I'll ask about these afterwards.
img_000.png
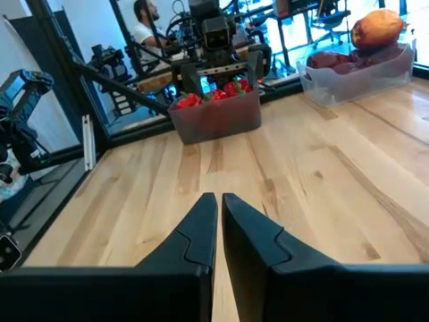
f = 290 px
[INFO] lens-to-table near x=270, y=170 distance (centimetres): 45.1
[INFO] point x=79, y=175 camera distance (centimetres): 67.3
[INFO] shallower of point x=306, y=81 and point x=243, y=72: point x=243, y=72
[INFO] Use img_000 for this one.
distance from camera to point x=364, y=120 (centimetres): 50.1
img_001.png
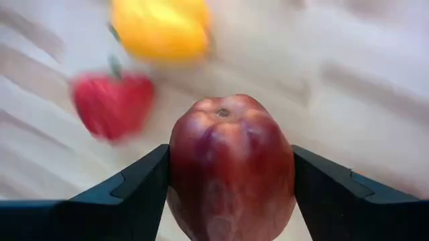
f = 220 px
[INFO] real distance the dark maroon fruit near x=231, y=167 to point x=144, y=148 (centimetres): 20.4
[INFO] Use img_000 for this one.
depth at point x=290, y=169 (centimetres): 43.7
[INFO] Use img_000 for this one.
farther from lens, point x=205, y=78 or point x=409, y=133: point x=205, y=78
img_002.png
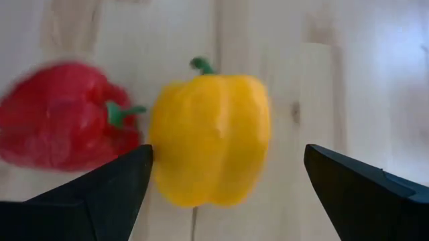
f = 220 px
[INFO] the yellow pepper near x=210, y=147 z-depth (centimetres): 10.4
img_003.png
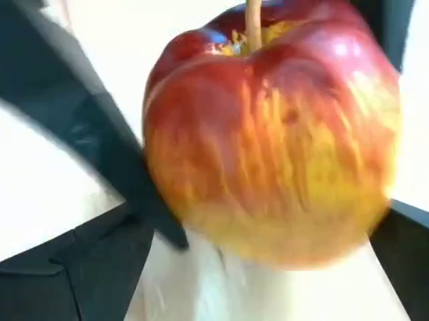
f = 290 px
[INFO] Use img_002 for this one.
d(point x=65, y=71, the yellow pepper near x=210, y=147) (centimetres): 8.7
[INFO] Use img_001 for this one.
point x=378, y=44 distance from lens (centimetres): 19.4
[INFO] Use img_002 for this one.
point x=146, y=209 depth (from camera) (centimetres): 16.2
